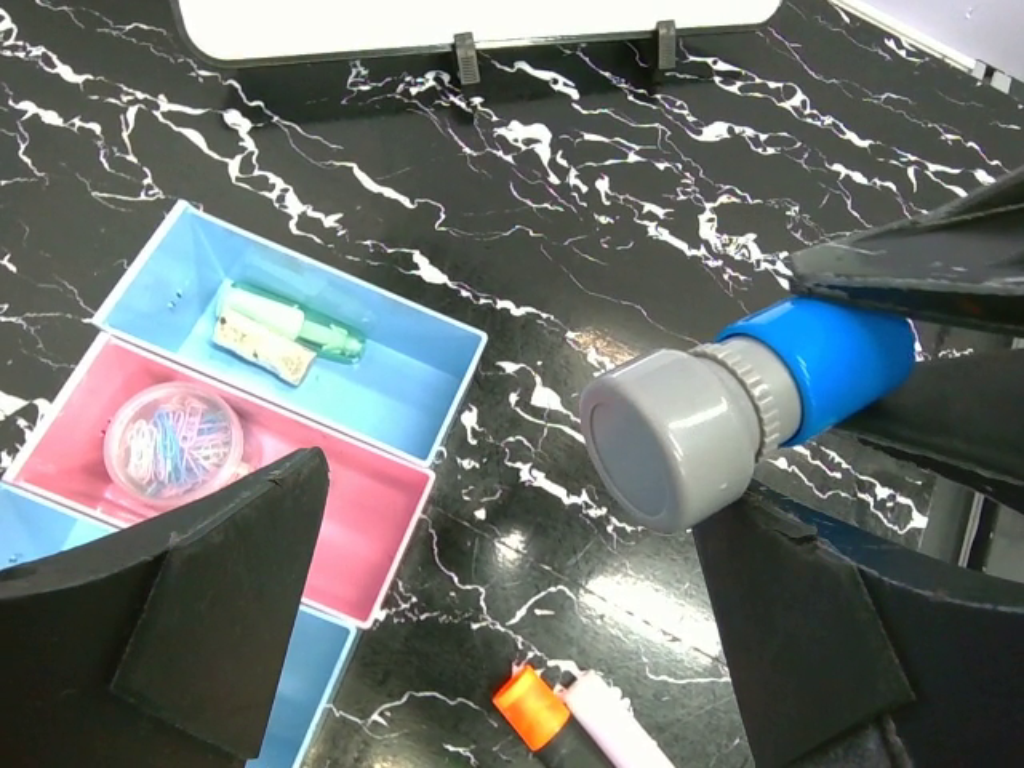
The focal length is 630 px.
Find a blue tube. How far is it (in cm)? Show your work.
Pixel: (848, 356)
Edge pixels: (793, 297), (859, 409)
Span in pixels = √((859 - 793)² + (409 - 297)²) = 130 px
Real span ≈ 2.5 cm
Depth = focal length × real span / span in pixels = 630 × 2.5 / 130 = 12.1 cm
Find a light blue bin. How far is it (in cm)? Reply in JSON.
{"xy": [396, 399], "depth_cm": 36.6}
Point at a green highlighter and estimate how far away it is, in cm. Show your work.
Pixel: (325, 335)
Edge pixels: (222, 291), (361, 352)
Span in pixels = √((361 - 222)² + (352 - 291)²) = 152 px
Real span ≈ 8.5 cm
Depth = focal length × real span / span in pixels = 630 × 8.5 / 152 = 35.2 cm
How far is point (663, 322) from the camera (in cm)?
40.8
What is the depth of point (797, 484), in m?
0.390
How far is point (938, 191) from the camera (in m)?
0.473
